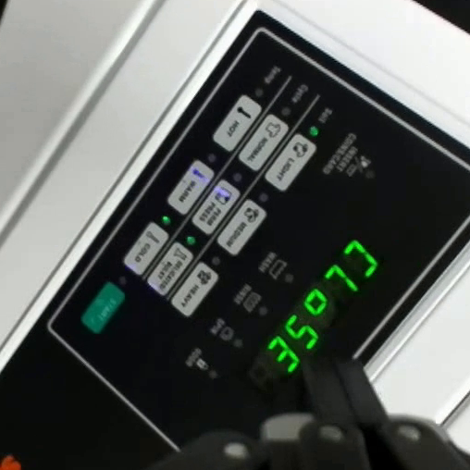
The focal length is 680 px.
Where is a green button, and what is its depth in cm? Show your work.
Position in the image: (106, 302)
Opposite edges: (89, 328), (118, 287)
Span in pixels = √((118 − 89)² + (328 − 287)²) = 50 px
Real span ≈ 2.4 cm
Depth = focal length × real span / span in pixels = 680 × 2.4 / 50 = 32.6 cm
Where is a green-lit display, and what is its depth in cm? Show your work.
Position in the image: (295, 339)
Opposite edges: (261, 386), (365, 247)
Span in pixels = √((365 − 261)² + (386 − 247)²) = 174 px
Real span ≈ 7.2 cm
Depth = focal length × real span / span in pixels = 680 × 7.2 / 174 = 28.1 cm
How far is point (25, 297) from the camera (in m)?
0.331
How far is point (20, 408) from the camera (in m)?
0.328
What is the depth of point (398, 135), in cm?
27.5
